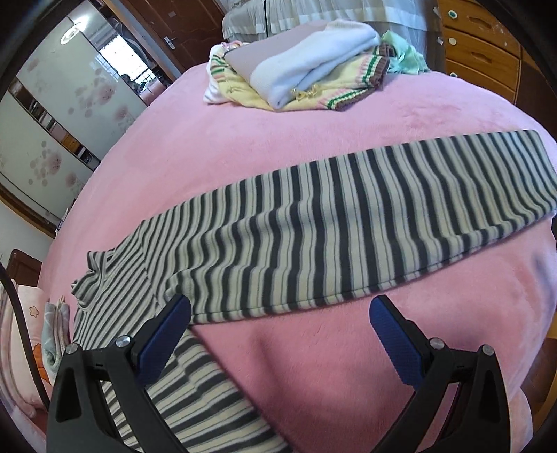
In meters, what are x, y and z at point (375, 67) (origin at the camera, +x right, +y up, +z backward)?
(0.138, 0.237, -0.207)

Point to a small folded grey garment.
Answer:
(52, 335)

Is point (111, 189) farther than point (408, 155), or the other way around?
point (111, 189)

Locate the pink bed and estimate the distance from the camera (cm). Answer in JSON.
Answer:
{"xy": [348, 366], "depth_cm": 11.8}

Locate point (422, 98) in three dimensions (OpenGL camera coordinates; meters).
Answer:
(0.185, 0.176, -0.182)

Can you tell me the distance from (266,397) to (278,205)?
0.542 ft

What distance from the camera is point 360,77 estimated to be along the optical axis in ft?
0.727

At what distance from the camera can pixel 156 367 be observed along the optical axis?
6.6 centimetres

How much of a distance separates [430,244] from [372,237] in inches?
1.81

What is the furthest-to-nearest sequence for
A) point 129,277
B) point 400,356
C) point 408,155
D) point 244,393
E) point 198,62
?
point 198,62
point 129,277
point 408,155
point 244,393
point 400,356

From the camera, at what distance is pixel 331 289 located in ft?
0.474

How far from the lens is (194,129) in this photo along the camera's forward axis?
378mm

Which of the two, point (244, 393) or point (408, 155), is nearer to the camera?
point (244, 393)

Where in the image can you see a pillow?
(21, 348)

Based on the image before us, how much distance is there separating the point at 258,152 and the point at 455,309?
25.6 centimetres

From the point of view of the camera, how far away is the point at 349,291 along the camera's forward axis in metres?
0.139

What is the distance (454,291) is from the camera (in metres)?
0.109

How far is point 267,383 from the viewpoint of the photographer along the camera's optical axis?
0.430 feet

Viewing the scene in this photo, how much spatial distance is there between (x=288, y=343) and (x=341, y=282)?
2.29 inches

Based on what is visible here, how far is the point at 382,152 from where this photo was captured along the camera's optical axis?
0.173 metres
